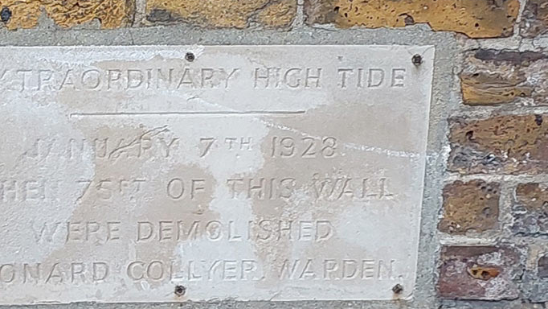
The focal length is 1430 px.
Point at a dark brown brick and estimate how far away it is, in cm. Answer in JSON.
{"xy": [415, 5], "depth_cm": 147.2}
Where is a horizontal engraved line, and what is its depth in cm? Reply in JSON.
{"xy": [183, 113], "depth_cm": 147.2}
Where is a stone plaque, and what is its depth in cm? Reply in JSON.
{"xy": [181, 170], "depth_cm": 148.7}
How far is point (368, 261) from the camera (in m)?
1.53
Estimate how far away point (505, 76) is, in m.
1.49
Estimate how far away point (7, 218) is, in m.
1.48
